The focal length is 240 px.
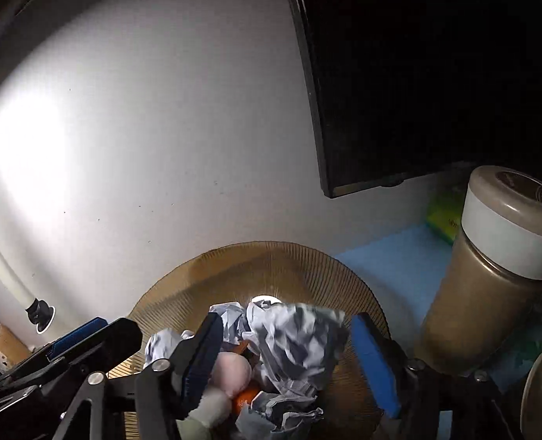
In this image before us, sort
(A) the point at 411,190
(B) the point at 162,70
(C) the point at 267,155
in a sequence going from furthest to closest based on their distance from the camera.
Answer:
(A) the point at 411,190, (C) the point at 267,155, (B) the point at 162,70

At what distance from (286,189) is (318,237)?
89 mm

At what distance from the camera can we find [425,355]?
13.9 centimetres

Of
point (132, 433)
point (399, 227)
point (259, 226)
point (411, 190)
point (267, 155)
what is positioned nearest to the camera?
point (132, 433)

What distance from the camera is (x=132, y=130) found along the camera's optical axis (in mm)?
199

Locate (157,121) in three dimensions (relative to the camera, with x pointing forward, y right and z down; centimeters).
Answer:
(20.3, -11.0, -9.9)

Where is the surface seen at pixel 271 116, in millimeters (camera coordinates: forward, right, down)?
(233, 0, -107)

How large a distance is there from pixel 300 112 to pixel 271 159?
6.1cm

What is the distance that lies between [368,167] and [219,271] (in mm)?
220

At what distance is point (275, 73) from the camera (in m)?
0.211

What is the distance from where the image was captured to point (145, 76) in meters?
0.177

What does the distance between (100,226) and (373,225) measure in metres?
0.370

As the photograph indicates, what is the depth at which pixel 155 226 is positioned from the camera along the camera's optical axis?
0.254m

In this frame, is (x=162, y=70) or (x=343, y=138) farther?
(x=162, y=70)

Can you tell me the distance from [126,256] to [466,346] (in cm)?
34.5

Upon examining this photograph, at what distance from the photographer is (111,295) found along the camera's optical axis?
0.273 m

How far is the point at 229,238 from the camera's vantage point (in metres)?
0.289

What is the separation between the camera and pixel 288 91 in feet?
0.732

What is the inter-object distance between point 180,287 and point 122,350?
0.196 metres

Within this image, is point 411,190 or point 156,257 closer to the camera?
point 156,257

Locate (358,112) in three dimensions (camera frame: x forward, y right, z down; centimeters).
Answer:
(13.4, 5.3, -6.9)

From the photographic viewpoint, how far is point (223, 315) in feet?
0.757

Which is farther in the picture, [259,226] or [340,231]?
[340,231]
